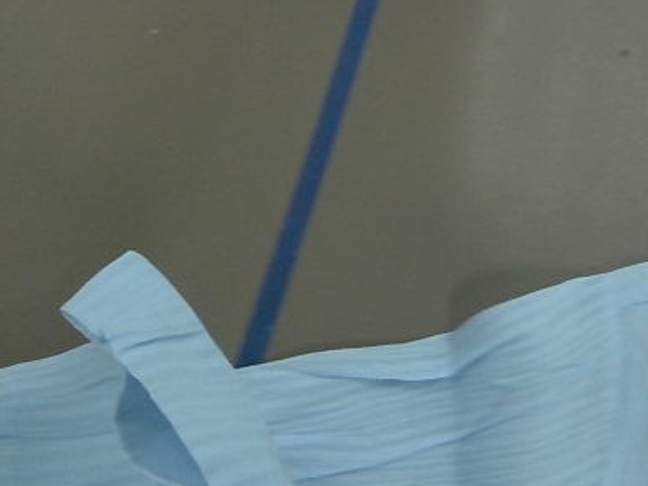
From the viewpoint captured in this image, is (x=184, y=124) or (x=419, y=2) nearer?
(x=184, y=124)

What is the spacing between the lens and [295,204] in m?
0.320

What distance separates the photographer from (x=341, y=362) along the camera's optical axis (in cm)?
30.3

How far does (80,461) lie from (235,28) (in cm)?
18.8

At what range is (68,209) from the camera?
30.5cm

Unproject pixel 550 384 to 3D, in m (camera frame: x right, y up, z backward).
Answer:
(0.086, -0.054, -0.312)

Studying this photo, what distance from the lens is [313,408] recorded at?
0.969 feet

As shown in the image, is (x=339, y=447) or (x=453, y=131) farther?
(x=453, y=131)

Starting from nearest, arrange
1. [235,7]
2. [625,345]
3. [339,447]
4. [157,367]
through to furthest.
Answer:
[157,367] → [339,447] → [625,345] → [235,7]

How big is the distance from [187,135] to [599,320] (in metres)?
0.180

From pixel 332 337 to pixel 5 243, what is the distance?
0.429 ft

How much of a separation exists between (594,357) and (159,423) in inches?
6.90

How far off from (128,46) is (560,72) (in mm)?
190

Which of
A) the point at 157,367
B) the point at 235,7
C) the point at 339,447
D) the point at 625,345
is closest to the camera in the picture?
the point at 157,367

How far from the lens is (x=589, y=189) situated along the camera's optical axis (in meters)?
0.342

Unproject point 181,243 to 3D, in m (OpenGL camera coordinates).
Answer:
(-0.056, 0.000, -0.308)

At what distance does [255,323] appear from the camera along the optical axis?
30.4 centimetres

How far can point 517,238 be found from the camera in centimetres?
33.1

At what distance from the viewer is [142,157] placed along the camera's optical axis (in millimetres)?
316

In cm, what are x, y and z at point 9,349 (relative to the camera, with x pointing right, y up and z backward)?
(-11.6, -3.9, -28.7)

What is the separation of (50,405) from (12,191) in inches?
3.48

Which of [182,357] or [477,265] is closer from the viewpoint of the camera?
[182,357]

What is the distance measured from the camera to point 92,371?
0.276m
